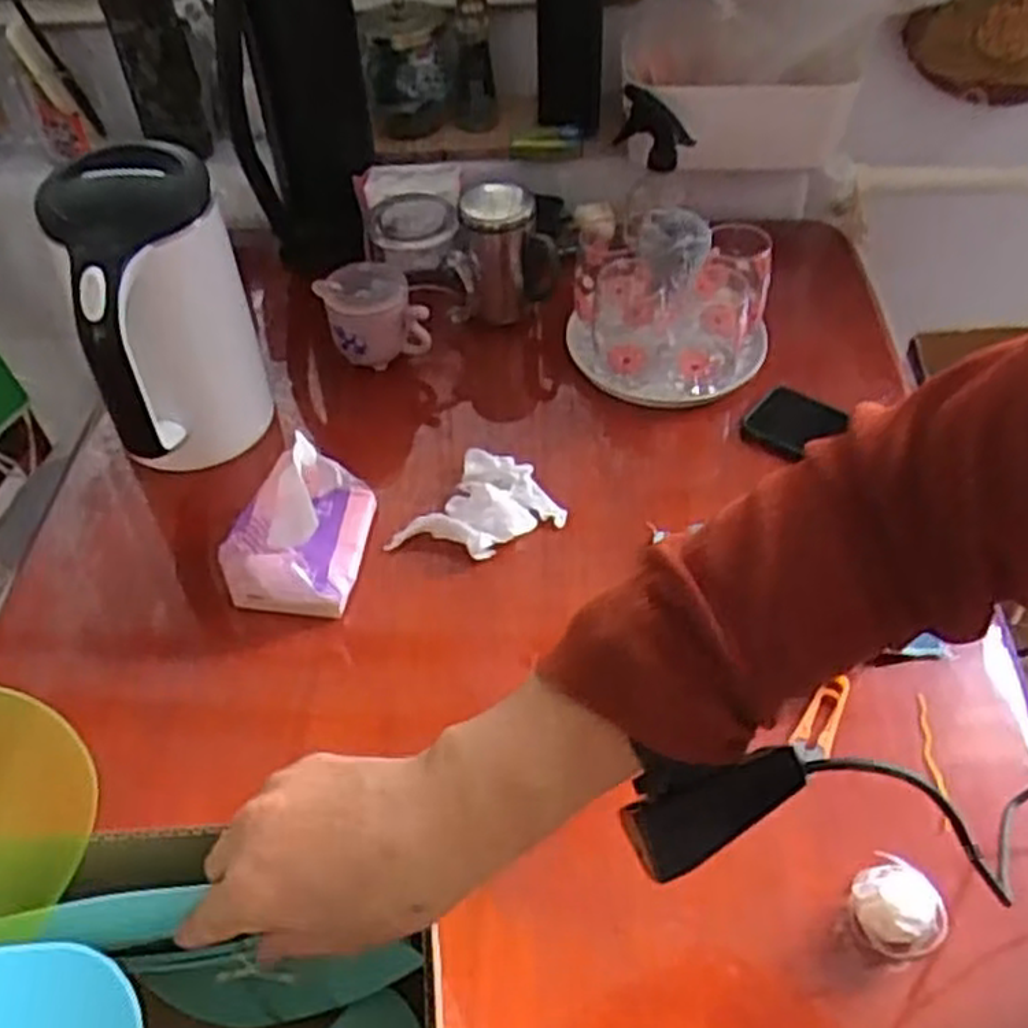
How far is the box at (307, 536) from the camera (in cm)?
76.5
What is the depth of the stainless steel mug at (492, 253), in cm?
98.4
